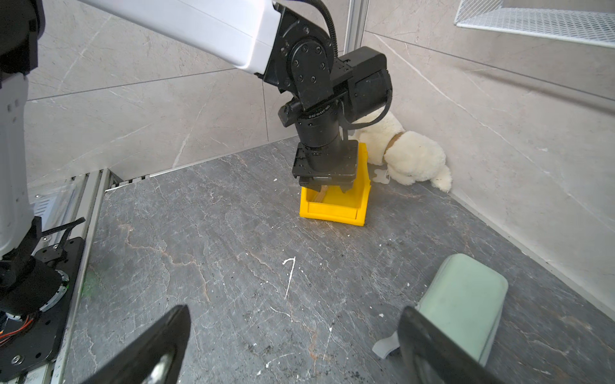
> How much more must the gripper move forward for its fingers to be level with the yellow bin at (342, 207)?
28.0 cm
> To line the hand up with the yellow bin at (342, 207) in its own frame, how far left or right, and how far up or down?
7.5 cm right, 11.2 cm down
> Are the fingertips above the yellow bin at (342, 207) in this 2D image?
no
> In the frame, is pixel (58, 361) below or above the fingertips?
below
